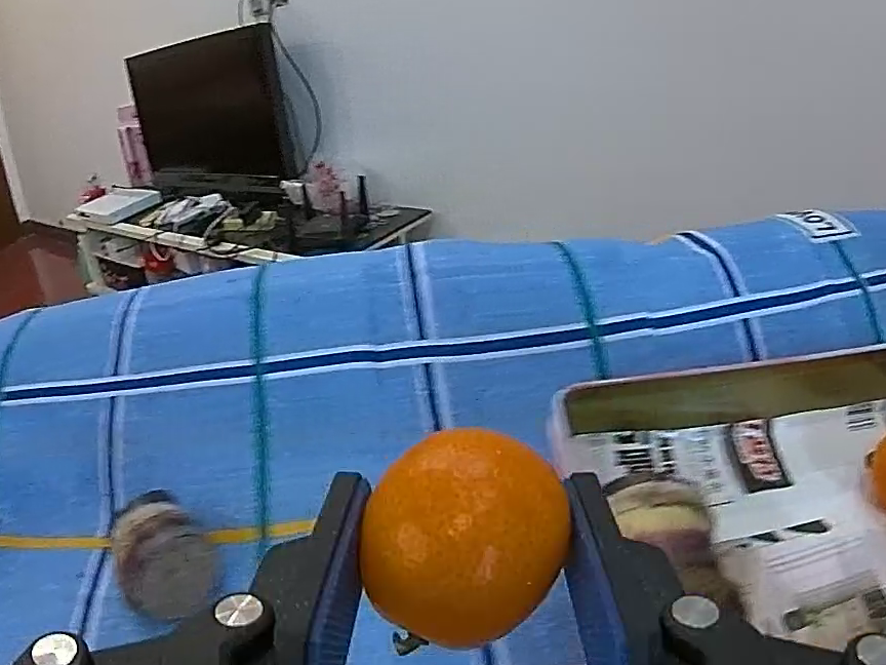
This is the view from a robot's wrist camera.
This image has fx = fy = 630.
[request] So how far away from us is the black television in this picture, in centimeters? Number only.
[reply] 168.5
